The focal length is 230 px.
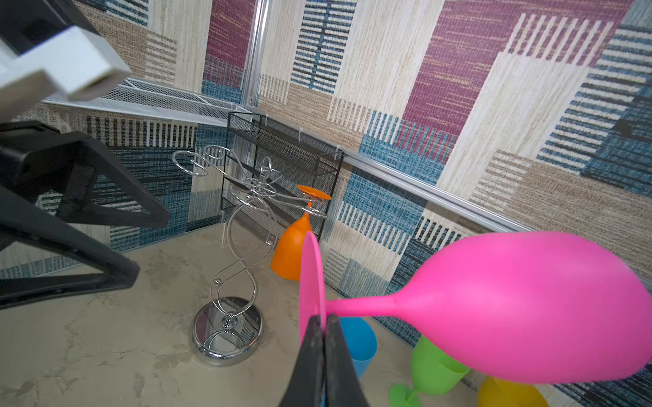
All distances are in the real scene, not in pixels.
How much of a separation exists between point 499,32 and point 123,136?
0.840 meters

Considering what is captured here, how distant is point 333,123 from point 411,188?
28.0 centimetres

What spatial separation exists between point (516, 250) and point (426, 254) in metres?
0.512

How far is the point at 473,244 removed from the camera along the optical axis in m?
0.132

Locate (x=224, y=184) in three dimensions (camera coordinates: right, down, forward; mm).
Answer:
(-370, -59, 867)

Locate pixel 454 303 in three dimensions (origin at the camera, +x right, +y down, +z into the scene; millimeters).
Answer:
(67, 49, 116)

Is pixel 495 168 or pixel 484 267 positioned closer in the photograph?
pixel 484 267

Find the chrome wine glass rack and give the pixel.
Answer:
(228, 331)

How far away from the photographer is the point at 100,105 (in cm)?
43.5

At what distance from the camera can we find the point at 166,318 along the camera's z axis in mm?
477

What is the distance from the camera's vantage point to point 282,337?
52.2cm

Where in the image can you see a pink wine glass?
[522,309]

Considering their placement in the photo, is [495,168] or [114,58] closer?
[114,58]

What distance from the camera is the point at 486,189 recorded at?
19.80 inches

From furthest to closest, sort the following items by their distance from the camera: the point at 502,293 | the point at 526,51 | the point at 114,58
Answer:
the point at 526,51 > the point at 114,58 > the point at 502,293

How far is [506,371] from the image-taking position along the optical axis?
0.111 meters

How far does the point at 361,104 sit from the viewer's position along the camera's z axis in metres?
0.605

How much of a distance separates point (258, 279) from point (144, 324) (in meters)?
0.261

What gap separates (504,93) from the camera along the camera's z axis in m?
0.454
